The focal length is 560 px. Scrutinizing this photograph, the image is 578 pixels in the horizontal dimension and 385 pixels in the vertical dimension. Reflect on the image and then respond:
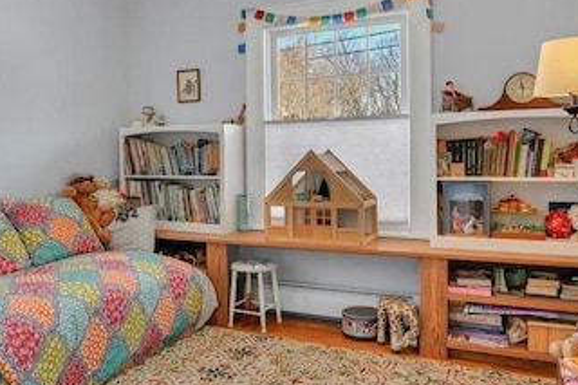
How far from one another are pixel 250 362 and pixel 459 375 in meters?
1.08

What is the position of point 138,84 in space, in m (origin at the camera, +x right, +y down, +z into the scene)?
(-1.23, -0.88, 4.40)

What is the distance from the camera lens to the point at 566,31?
331cm

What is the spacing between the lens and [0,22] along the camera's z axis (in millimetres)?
3294

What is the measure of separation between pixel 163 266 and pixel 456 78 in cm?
213

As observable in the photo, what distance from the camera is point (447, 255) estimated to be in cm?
320

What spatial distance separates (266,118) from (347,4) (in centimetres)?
94

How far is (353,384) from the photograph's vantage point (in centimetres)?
285

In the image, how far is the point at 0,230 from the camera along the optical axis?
296cm

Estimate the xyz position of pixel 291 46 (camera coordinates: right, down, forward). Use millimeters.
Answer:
(7, -1036, 3930)

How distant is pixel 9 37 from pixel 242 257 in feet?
7.28

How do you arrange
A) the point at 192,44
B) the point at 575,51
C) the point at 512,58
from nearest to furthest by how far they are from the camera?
the point at 575,51 → the point at 512,58 → the point at 192,44

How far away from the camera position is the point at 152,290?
308 centimetres

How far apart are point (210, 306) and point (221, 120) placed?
138 centimetres

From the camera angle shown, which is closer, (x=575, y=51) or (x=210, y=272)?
(x=575, y=51)

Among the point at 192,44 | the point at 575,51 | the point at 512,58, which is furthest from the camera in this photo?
the point at 192,44

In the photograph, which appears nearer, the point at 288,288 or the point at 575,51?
the point at 575,51

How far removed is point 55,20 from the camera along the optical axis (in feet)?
12.1

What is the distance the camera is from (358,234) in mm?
3461

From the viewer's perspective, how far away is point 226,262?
3.81 m

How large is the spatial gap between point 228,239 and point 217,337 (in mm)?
629

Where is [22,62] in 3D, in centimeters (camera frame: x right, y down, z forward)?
(-175, -85, 346)
